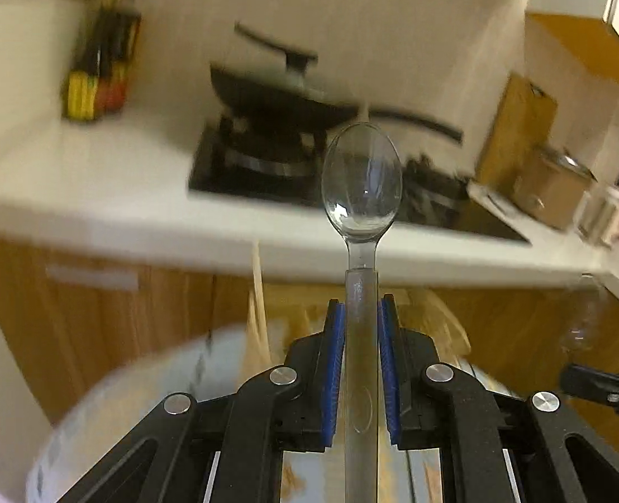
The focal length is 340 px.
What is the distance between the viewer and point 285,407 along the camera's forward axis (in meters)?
0.080

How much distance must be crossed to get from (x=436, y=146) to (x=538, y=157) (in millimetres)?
358

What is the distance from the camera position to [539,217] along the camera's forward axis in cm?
93.2

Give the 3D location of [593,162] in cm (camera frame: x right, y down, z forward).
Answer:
(118.7, -36.2, 104.3)

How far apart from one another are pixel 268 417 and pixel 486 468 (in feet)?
0.158

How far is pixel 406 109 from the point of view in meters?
0.971

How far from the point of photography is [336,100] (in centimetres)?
52.5

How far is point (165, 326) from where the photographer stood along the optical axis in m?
0.462

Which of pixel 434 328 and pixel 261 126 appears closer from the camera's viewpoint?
pixel 434 328

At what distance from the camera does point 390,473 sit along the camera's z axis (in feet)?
0.973

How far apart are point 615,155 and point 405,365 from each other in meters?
1.687

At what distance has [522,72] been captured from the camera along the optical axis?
0.954 meters

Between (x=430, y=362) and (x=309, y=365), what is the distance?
3.3 cm

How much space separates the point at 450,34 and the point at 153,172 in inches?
37.28

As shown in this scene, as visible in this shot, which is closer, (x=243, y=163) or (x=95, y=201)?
(x=95, y=201)

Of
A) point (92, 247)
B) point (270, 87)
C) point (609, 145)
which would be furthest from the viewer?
point (609, 145)

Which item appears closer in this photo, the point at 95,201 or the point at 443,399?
the point at 443,399

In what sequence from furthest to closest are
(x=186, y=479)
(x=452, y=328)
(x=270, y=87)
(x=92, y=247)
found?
(x=270, y=87) → (x=92, y=247) → (x=452, y=328) → (x=186, y=479)

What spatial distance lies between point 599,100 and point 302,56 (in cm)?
135.2

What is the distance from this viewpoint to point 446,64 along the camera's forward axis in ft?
2.968

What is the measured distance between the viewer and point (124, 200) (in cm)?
38.5

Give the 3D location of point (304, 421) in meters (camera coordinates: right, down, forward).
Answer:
(-0.002, 0.041, 0.075)

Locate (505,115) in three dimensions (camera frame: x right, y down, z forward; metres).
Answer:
(0.696, -0.488, 1.015)
